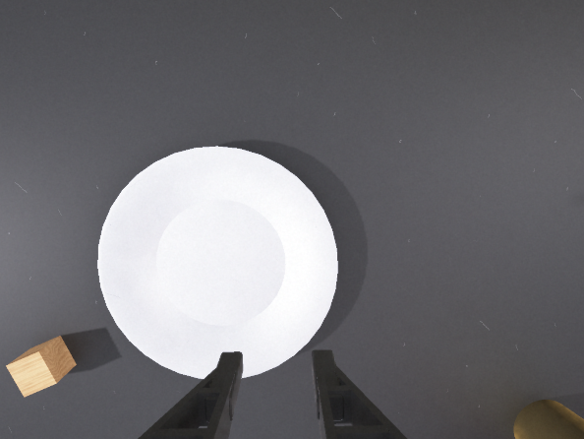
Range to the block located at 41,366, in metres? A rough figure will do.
0.27
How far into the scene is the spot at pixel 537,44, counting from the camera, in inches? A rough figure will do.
11
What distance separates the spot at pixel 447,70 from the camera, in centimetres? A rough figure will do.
27
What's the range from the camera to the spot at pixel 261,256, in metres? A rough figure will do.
0.28
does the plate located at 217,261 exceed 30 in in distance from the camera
nope
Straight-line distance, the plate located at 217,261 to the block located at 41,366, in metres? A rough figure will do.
0.14
